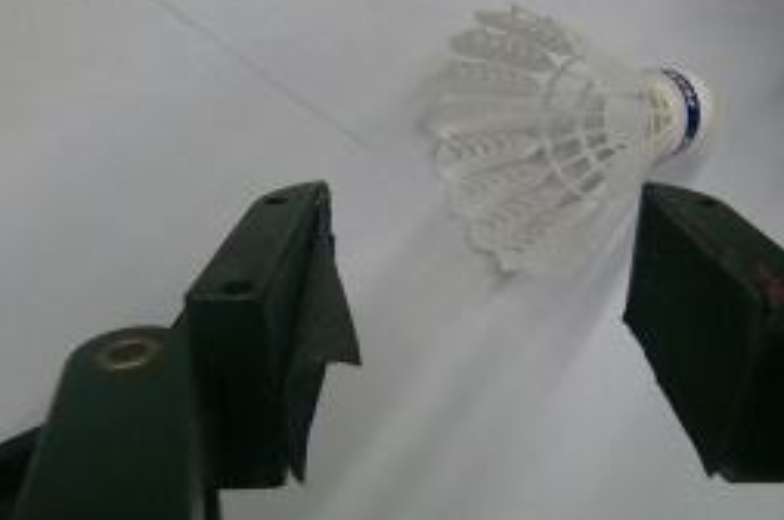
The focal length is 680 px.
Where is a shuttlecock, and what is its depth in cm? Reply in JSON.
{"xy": [559, 140], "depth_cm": 19.9}
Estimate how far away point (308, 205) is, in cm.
10.6
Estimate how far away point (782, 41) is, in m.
0.24
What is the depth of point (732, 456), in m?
0.09
